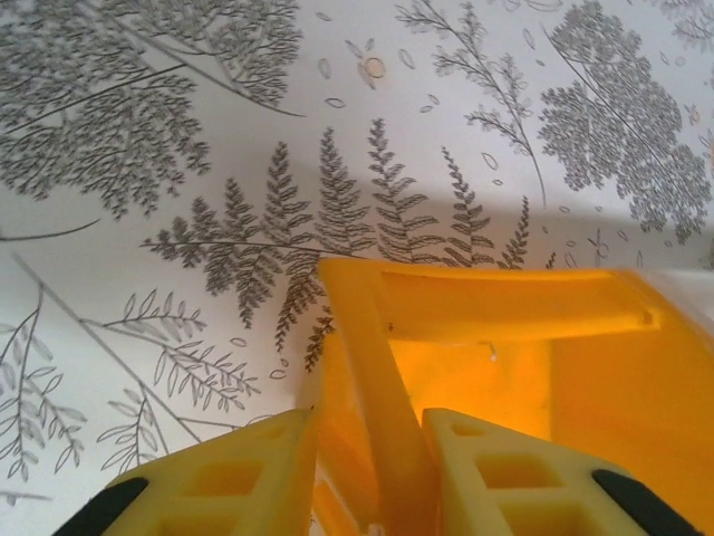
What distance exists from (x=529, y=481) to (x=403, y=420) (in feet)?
0.075

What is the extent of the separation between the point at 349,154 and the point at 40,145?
0.092m

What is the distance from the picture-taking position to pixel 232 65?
0.459 ft

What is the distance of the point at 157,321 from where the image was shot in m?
0.130

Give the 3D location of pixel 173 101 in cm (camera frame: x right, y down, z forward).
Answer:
(-5.8, -5.2, 13.3)

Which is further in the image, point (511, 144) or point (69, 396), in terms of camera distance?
point (511, 144)

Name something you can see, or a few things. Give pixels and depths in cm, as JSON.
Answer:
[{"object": "yellow-orange bin", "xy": [491, 307], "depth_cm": 12.3}]

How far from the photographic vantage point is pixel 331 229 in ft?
0.496

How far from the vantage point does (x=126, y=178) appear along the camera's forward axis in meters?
0.128

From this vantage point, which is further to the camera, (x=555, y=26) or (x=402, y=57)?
(x=555, y=26)

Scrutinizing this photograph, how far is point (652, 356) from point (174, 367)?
0.503 ft

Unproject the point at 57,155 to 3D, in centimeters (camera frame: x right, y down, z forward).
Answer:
(-8.6, -3.2, 12.2)

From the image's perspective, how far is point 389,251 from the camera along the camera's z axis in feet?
0.523

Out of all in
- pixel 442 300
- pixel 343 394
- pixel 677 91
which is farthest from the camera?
pixel 677 91

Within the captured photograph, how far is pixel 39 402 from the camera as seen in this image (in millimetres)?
119

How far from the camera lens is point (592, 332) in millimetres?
130

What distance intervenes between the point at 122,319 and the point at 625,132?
22.8 cm

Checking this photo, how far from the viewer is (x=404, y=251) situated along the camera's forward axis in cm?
16.2
